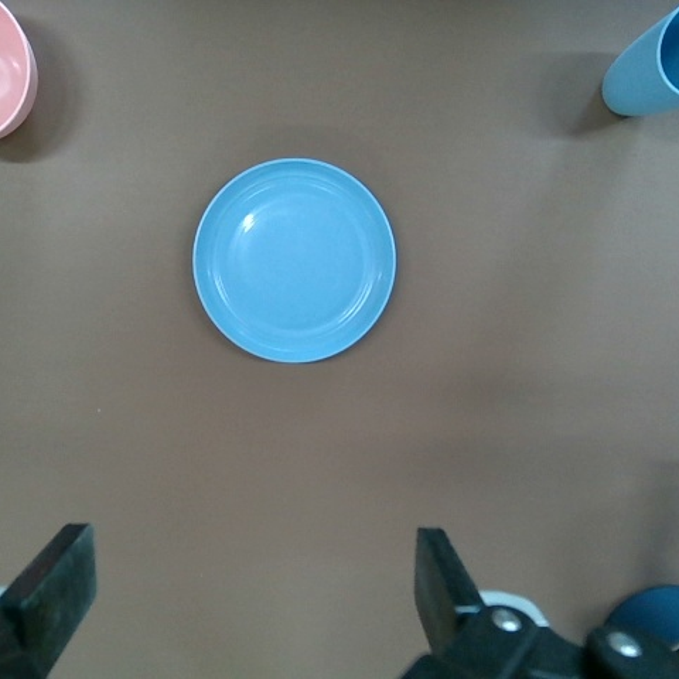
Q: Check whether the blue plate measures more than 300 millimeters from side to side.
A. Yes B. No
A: B. No
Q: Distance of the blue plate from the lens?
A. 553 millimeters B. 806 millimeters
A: A. 553 millimeters
